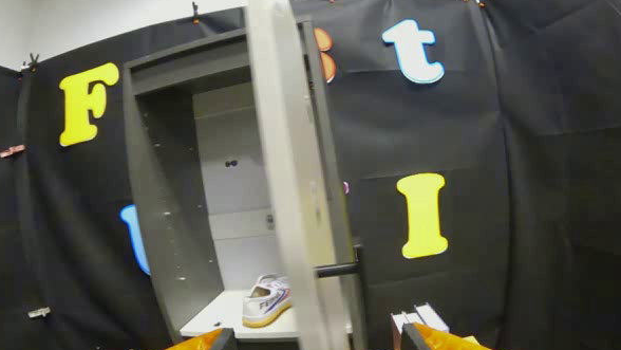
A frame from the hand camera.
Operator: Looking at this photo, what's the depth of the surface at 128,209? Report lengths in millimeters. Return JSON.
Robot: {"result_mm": 1048}
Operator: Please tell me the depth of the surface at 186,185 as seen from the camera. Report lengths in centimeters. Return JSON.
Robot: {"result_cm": 84.2}
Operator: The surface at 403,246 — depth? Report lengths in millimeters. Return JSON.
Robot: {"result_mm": 1102}
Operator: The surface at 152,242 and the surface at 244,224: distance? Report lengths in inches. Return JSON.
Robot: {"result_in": 11.9}
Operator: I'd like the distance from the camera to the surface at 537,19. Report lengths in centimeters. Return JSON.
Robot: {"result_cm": 84.9}
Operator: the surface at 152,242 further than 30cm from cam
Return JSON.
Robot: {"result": true}
